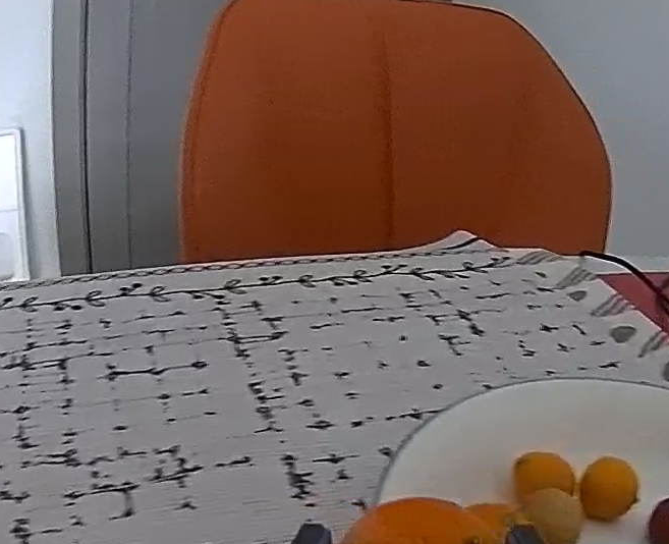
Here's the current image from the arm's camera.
What's the distance to pixel (537, 505) from the camera position? Answer: about 0.25 metres
Distance of pixel (599, 42) from the lens? Answer: about 1.22 metres
Which is nearest the camera out of pixel (79, 115) and pixel (71, 467)? Answer: pixel (71, 467)
Could you estimate how far pixel (126, 34) is from the camera? Answer: about 1.51 metres
